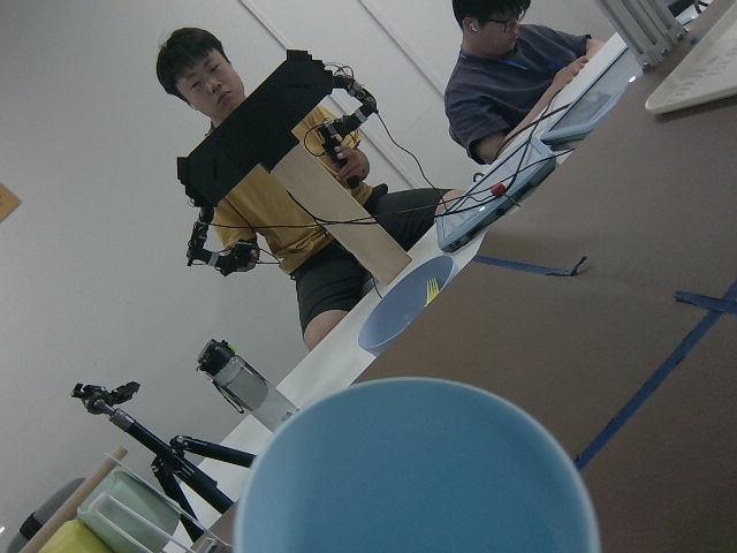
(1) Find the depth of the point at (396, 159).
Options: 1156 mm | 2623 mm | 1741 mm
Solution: 2623 mm
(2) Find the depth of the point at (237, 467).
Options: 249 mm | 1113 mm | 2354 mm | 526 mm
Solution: 1113 mm
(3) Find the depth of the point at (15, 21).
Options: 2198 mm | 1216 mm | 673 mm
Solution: 2198 mm
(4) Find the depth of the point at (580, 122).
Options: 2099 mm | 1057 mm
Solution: 1057 mm
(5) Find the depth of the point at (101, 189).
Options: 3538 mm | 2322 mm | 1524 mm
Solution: 2322 mm
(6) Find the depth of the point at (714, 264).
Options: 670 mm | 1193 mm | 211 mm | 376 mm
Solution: 376 mm
